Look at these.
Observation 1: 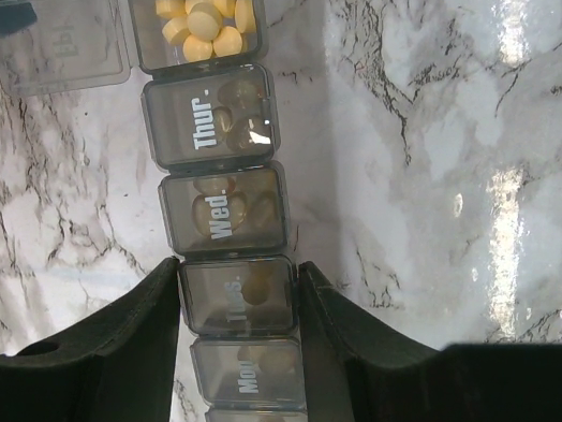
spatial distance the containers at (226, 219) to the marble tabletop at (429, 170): 3.4 in
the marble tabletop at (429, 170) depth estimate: 6.7 in
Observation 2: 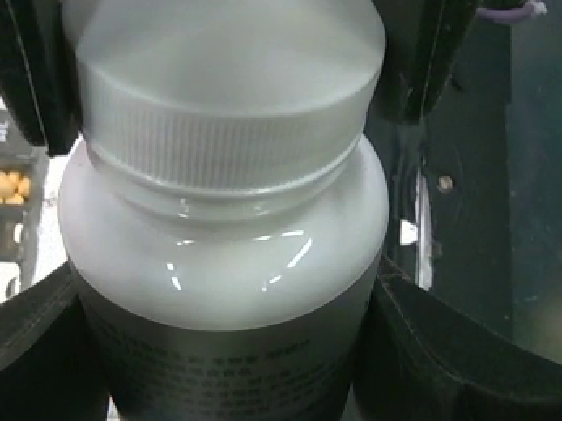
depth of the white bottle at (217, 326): 3.3 in
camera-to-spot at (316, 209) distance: 3.3 in
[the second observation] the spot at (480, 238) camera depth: 16.1 in
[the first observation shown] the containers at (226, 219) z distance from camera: 5.1 in
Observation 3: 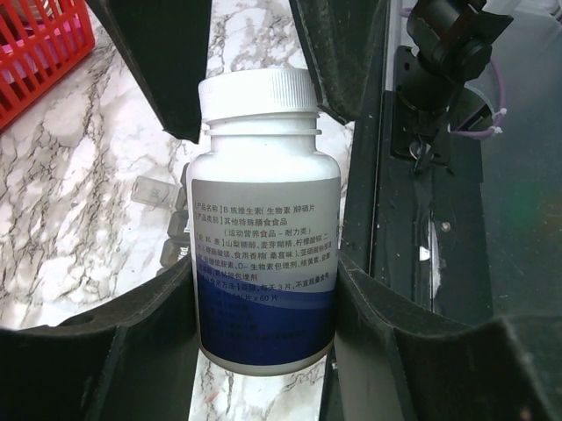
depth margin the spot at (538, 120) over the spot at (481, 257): 4.0 in
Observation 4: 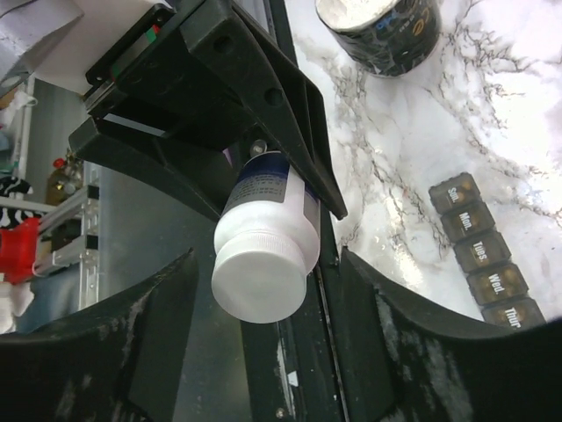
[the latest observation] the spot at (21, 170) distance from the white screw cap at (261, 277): 93.6 in
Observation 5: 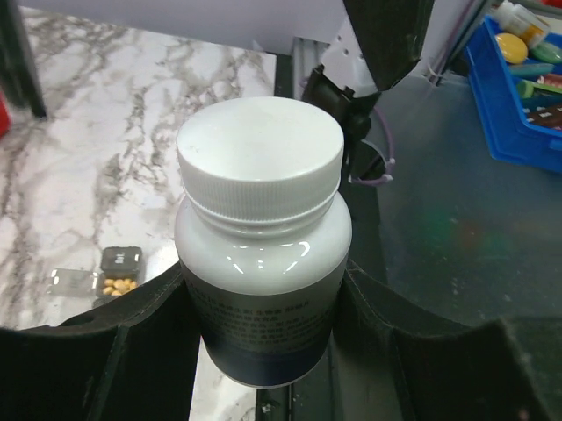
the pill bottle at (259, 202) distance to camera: 2.7 in
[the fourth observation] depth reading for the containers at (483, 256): 11.4 in
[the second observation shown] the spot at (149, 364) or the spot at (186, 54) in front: the spot at (186, 54)
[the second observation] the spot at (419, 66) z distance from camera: 2.8 in
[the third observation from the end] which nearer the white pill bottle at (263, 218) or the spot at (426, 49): the white pill bottle at (263, 218)
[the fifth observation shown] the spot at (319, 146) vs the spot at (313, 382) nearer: the spot at (319, 146)
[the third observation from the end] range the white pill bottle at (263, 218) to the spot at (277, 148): 0.8 in
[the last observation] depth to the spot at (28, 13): 22.8 in
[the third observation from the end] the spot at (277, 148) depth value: 3.7 in
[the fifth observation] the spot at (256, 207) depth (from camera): 2.8 in
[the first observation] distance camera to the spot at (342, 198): 7.1 in
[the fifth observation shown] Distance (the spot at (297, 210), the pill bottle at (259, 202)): 0.3 in
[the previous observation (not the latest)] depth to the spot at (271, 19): 21.1 in
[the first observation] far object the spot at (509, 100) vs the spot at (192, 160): the spot at (509, 100)
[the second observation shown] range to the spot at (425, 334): 3.6 in
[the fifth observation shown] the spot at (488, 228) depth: 20.5 in
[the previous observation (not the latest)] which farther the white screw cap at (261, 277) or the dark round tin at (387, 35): the dark round tin
